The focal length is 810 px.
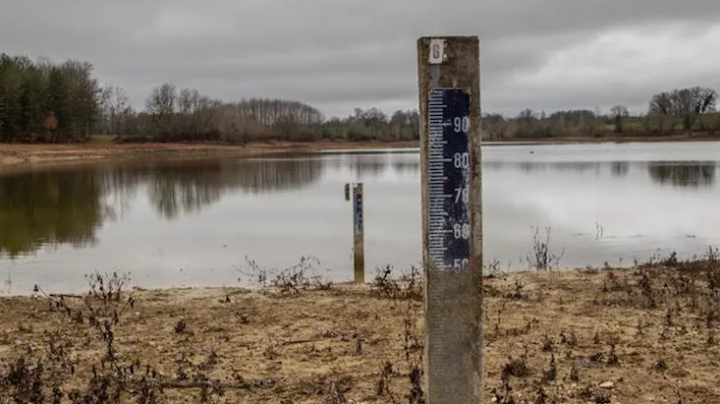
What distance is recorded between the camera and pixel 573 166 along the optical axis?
50517 mm

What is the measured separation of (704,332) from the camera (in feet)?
25.5

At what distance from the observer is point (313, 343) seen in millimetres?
7532

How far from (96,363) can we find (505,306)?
4774 millimetres

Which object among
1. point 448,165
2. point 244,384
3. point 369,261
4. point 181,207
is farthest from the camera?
point 181,207

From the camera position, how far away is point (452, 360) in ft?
13.1

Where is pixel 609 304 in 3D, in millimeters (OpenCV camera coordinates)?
(2879, 1187, 9539)

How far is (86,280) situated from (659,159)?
52.9m

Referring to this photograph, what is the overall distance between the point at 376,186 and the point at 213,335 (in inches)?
1092

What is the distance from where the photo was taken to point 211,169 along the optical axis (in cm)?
5238

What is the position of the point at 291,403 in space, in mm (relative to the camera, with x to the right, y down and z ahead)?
(-443, 1294, 5164)

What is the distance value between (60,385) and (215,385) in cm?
125

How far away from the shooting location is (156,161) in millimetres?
66490

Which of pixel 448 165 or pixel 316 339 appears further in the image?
pixel 316 339

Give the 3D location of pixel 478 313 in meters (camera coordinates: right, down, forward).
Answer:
(0.58, 0.54, 3.98)

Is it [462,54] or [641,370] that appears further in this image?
[641,370]

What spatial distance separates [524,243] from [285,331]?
9936 mm

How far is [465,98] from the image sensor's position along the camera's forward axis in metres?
3.85

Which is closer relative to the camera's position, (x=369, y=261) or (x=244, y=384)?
(x=244, y=384)

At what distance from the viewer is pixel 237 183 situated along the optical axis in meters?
38.7

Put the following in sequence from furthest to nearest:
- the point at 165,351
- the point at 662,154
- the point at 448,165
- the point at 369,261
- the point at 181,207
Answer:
1. the point at 662,154
2. the point at 181,207
3. the point at 369,261
4. the point at 165,351
5. the point at 448,165

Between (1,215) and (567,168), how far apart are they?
33769 millimetres

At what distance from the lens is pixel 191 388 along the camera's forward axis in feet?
19.6
